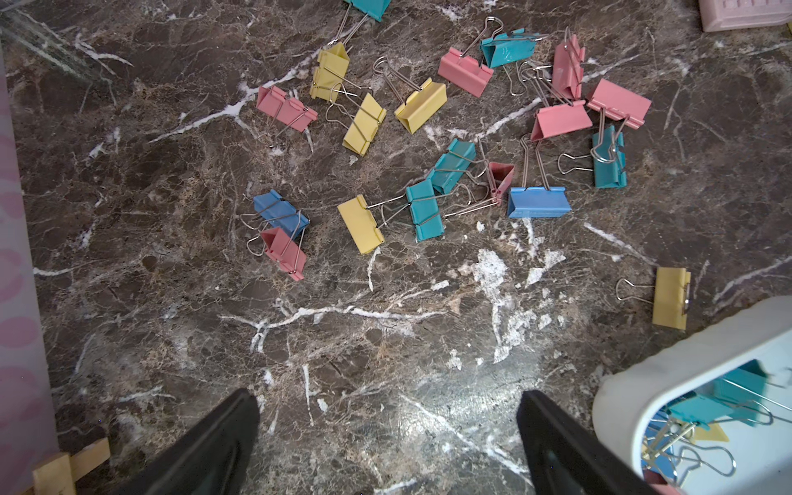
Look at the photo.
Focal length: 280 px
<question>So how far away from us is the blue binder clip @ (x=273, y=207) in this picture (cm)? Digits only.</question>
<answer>27.6</answer>
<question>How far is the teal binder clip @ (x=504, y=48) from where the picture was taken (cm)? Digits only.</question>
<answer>27.0</answer>
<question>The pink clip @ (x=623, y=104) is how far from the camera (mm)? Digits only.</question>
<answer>263</answer>
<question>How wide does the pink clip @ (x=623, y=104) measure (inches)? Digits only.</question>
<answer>1.2</answer>
